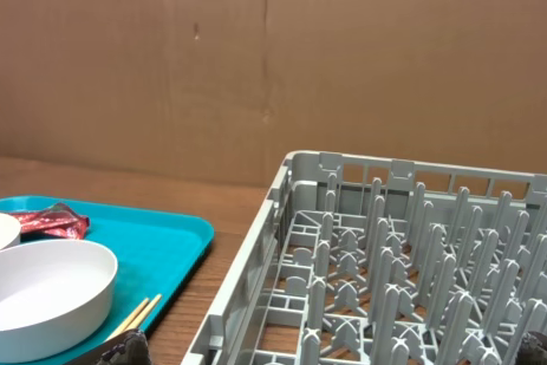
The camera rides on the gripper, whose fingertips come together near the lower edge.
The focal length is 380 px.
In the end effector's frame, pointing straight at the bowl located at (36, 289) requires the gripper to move down.
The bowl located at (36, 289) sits 13.6 inches from the camera.
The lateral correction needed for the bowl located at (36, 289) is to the left.
